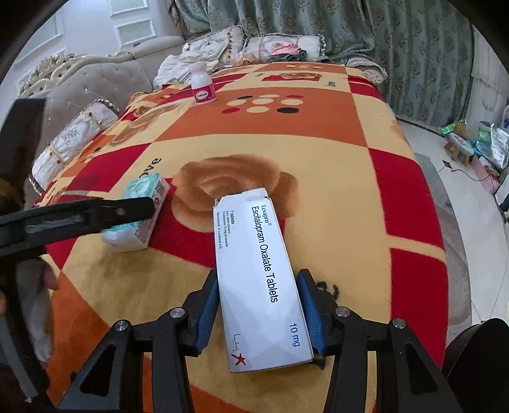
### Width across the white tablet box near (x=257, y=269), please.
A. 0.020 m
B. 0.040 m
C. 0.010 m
B.

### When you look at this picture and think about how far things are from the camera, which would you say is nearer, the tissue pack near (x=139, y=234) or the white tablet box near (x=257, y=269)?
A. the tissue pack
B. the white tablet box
B.

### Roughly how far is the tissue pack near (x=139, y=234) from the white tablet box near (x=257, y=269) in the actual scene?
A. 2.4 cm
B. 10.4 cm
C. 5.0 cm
B.

